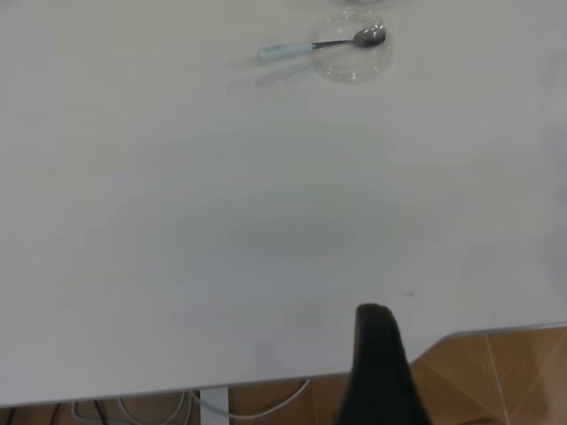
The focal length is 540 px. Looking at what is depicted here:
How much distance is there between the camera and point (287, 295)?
0.464 metres

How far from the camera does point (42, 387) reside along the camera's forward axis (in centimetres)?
44.3

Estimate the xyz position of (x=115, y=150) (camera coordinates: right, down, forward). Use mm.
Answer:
(-170, -67, 533)

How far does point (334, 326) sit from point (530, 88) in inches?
12.10

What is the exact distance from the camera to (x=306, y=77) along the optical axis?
0.558 meters

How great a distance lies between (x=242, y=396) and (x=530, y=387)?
2.024 ft

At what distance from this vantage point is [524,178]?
1.635ft

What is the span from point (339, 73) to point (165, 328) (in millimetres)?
305

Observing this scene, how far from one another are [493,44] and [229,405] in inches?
36.67

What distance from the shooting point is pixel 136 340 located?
0.456 meters

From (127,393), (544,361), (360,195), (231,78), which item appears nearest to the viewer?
(127,393)

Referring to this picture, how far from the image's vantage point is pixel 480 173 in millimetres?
503

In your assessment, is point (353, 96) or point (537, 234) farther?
point (353, 96)

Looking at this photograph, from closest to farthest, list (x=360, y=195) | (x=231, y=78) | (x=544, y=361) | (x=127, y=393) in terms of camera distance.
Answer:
(x=127, y=393) < (x=360, y=195) < (x=231, y=78) < (x=544, y=361)

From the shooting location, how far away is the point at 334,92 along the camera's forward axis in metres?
0.549

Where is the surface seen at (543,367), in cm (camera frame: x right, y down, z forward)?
(54.7, 32.1, 118.0)

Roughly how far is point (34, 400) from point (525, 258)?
42.1 cm

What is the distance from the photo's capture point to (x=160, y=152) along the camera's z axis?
0.530 metres

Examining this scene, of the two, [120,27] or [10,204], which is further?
[120,27]

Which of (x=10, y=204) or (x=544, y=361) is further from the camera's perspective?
(x=544, y=361)

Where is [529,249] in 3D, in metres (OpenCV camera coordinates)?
(0.206, 0.026, 0.471)

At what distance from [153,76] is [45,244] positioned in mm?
203

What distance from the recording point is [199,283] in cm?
47.3
